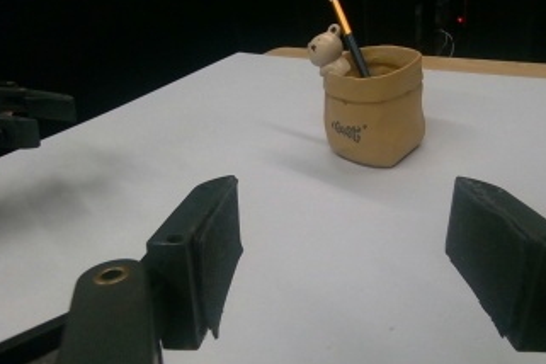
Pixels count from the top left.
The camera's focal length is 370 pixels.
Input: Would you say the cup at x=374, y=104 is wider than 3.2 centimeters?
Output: yes
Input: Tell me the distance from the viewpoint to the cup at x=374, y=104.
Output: about 268 millimeters
